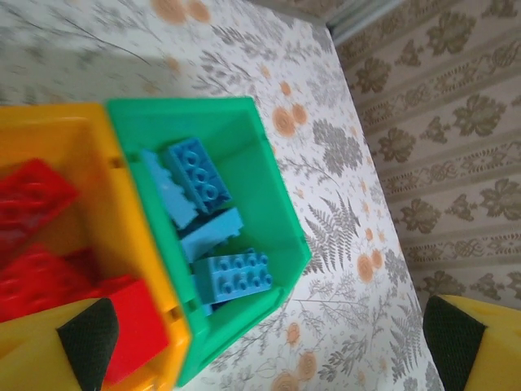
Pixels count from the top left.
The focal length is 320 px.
### Suppose a half-photo thumbnail must include the part of the orange bin at x=71, y=136. Which half, left or right, should it show?
Left

### If the blue lego at x=189, y=162 slid a bit rightward in the camera's view, would the room between it and the gripper become larger or smaller?
Smaller

